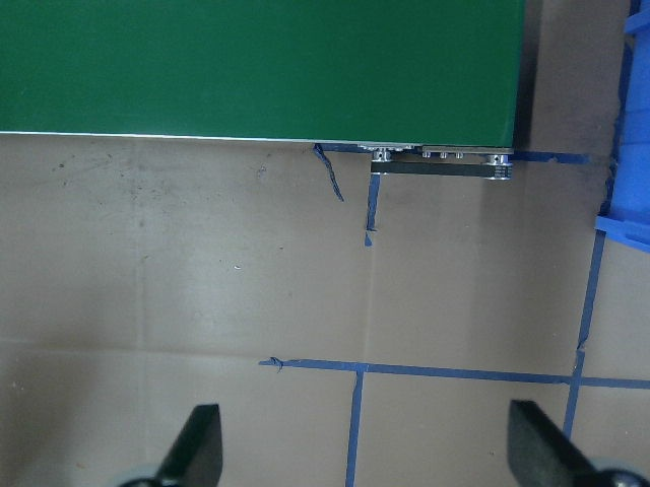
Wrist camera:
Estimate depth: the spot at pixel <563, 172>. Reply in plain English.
The z-distance from the camera to the spot at pixel <563, 172> is 47.9 cm.

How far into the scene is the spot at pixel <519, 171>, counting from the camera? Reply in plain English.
The depth of the spot at pixel <519, 171> is 48.1 cm.

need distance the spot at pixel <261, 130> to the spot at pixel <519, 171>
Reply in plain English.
Straight-line distance, the spot at pixel <261, 130> to the spot at pixel <519, 171>: 26.3 cm.

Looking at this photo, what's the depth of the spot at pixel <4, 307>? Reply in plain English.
The distance from the camera to the spot at pixel <4, 307> is 53.0 cm.

